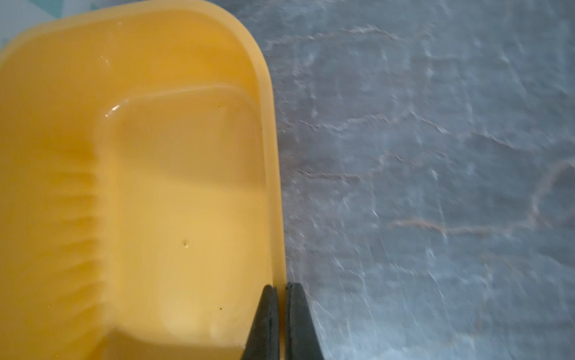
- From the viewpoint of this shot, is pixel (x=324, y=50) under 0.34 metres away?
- yes
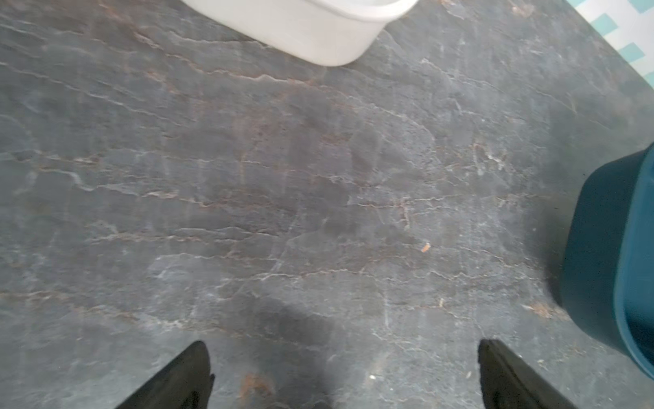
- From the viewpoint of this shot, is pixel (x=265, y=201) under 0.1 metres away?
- no
